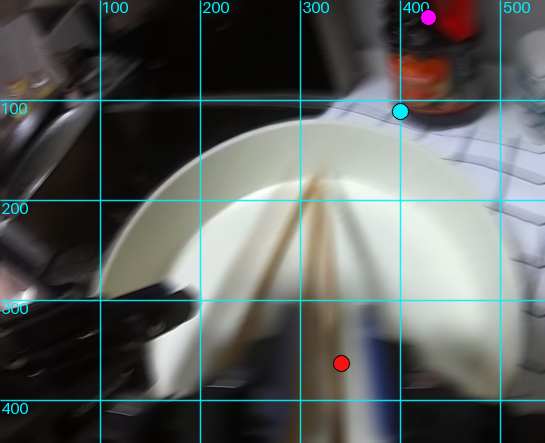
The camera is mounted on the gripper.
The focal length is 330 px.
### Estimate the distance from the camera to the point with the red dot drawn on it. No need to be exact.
About 192 mm

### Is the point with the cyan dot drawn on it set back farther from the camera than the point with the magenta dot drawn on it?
Yes

